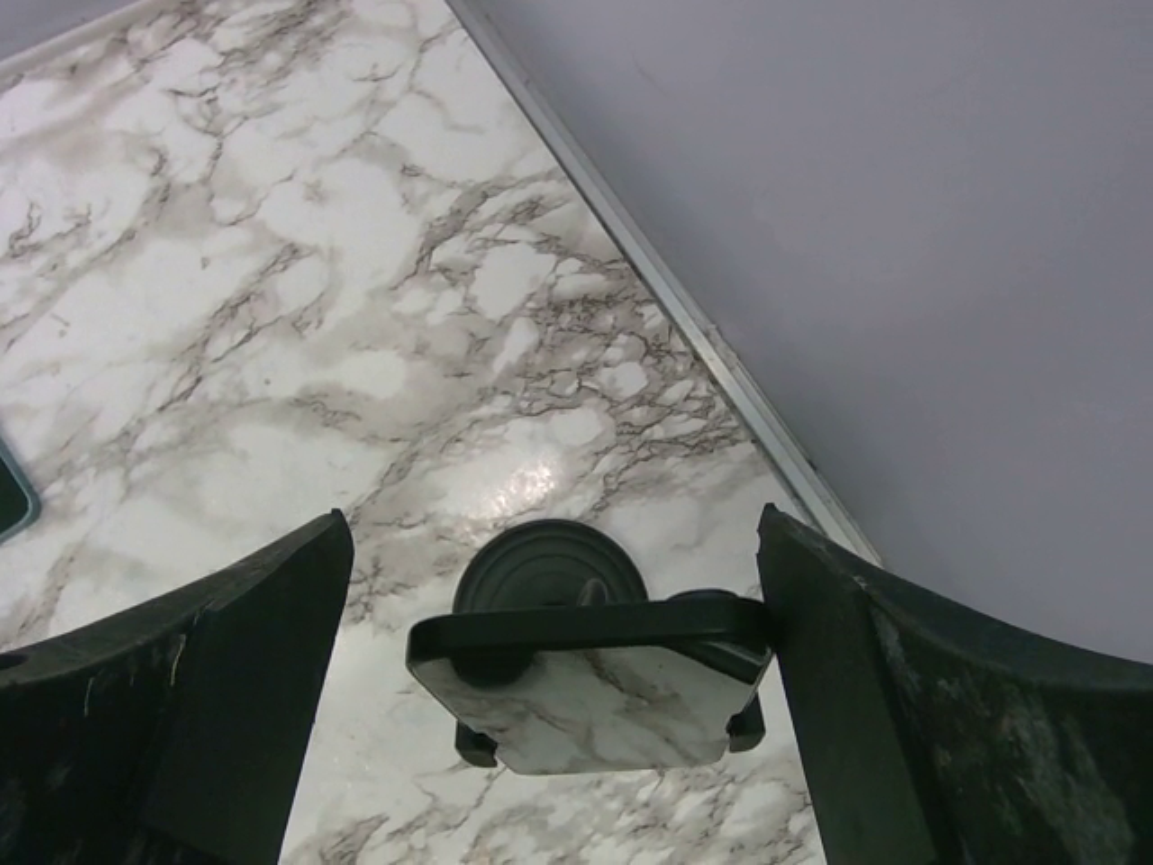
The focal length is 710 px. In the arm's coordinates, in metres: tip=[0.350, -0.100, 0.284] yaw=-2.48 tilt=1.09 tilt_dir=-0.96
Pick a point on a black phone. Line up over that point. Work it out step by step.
Black phone: at (18, 496)
Where the gripper would land: (527, 567)
Gap right in the image: about -0.278 m
Gap up in the image: about 0.040 m
Image right, in the arm's axes = (cos(yaw), sin(yaw)) = (cos(-2.48), sin(-2.48)) = (-0.789, -0.614)
Image up, in the arm's axes = (-sin(yaw), cos(yaw)) = (0.614, -0.789)
Move = gap right * image right + gap up * image up = -0.278 * (-0.789, -0.614) + 0.040 * (0.614, -0.789) = (0.244, 0.139) m
Goal = tip + move = (0.350, -0.100) + (0.244, 0.139) = (0.594, 0.039) m
Distance to move = sqrt(0.244^2 + 0.139^2) = 0.281 m
Lined up already (within 0.02 m)? 0.281 >= 0.02, so no
